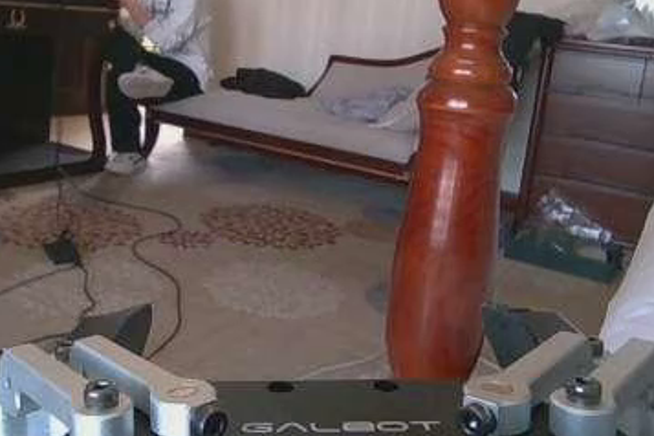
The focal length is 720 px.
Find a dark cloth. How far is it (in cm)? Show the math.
Location: (250, 79)
Edges: (232, 76), (304, 90)
Apparent size = sqrt((304 - 232)^2 + (90 - 76)^2) = 73 px
True size: about 42.2 cm
Distance = focal length * true size / apparent size = 720 * 42.2 / 73 = 416.2 cm
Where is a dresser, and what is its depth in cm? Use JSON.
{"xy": [620, 116], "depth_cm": 292.2}
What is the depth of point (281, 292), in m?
2.300
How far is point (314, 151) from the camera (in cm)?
336.0
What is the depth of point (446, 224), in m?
0.656
